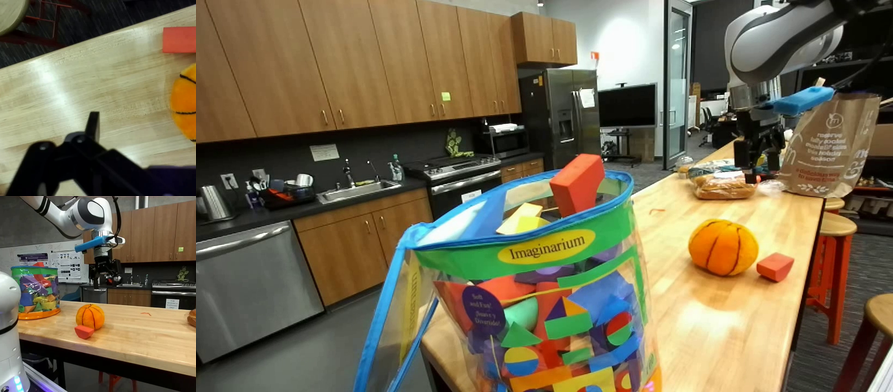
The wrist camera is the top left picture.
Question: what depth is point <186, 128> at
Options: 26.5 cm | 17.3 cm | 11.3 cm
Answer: 26.5 cm

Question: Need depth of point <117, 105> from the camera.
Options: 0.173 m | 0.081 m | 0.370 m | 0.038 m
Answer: 0.370 m

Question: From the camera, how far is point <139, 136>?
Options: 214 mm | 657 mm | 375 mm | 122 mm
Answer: 375 mm

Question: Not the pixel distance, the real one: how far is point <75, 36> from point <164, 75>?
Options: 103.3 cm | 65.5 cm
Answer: 103.3 cm

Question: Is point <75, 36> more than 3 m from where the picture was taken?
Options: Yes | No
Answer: No

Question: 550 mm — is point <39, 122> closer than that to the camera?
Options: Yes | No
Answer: Yes

